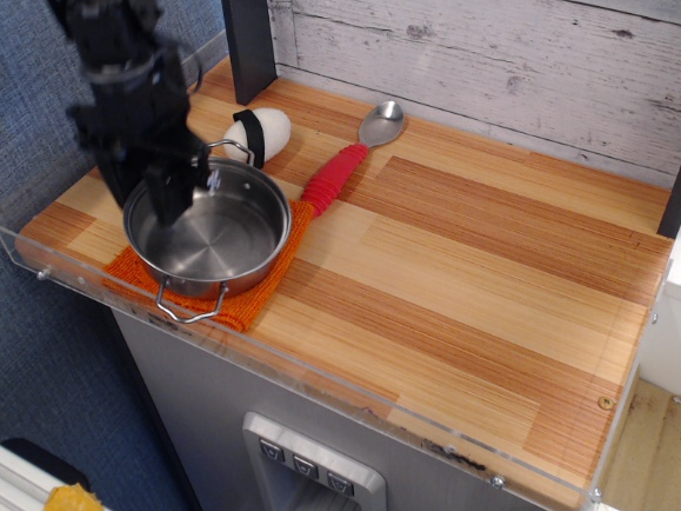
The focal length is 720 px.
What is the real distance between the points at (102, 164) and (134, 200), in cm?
3.5
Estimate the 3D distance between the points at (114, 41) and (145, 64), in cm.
2.0
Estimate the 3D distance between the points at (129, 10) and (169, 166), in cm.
9.0
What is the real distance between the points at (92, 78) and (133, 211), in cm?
11.0
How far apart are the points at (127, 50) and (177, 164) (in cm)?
7.5
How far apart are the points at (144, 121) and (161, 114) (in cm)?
1.5
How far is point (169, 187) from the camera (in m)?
0.423
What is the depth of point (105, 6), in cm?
35.9
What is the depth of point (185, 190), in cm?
45.2
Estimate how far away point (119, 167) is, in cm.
43.6
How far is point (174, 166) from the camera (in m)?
0.420
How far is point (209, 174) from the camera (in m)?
0.415
